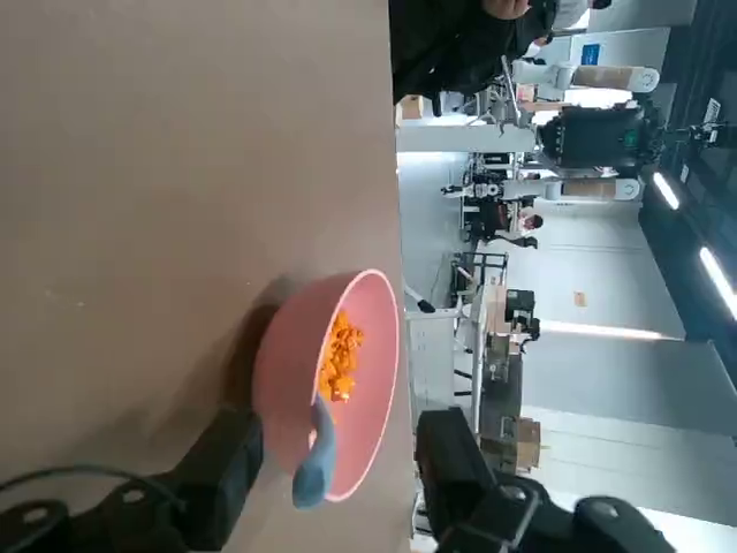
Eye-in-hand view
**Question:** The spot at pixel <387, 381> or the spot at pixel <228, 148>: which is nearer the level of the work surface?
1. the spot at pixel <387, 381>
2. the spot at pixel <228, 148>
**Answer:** 2

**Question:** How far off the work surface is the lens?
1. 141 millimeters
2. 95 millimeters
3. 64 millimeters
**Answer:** 1

